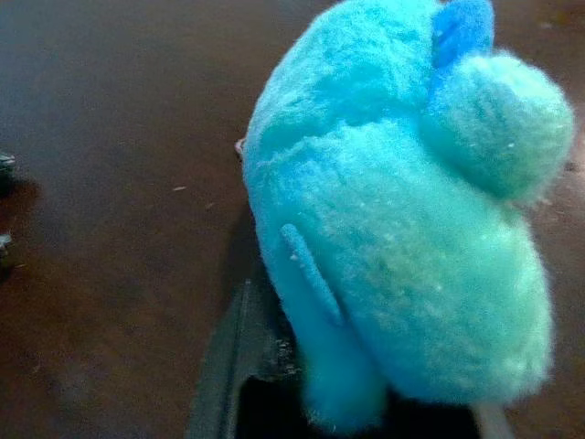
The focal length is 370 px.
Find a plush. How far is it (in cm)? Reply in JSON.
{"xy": [402, 229], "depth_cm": 5.7}
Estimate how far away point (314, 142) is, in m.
0.068
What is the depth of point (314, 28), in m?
0.081
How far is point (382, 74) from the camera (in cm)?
6.8
